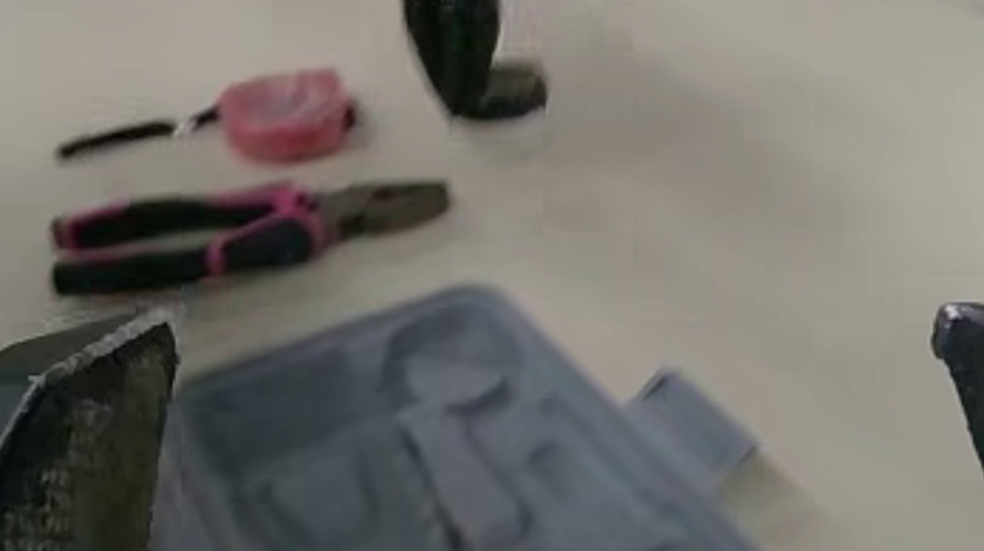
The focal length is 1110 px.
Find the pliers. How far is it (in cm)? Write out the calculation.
Position in the image: (278, 227)
Edge pixels: (62, 255), (444, 211)
Apparent size = sqrt((444 - 62)**2 + (255 - 211)**2) = 385 px
Actual size ~ 14.9 cm
Depth = focal length * actual size / apparent size = 1110 * 14.9 / 385 = 43.0 cm
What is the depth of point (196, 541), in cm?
29.6
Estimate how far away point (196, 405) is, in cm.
33.4
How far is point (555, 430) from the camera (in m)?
0.333
